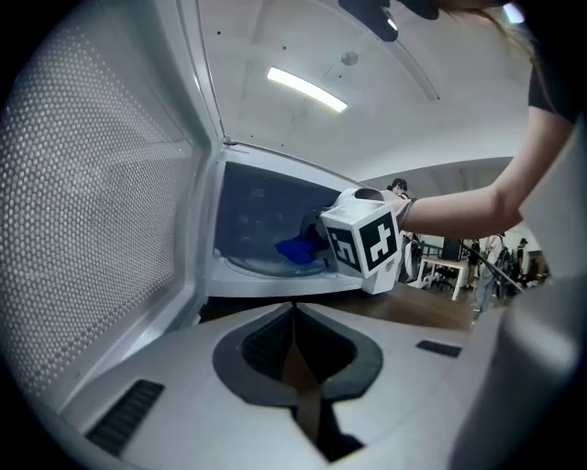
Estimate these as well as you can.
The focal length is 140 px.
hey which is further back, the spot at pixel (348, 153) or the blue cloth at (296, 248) That's the spot at pixel (348, 153).
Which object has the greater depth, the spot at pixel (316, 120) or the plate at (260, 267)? I'd go with the spot at pixel (316, 120).
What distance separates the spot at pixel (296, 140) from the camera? Close to 363.3 centimetres.
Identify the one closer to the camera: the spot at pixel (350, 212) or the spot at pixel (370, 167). It looks like the spot at pixel (350, 212) is nearer.
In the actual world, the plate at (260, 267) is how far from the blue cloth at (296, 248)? Best guess: 8.9 centimetres.
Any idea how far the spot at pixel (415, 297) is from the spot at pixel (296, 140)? Approximately 447.4 centimetres.
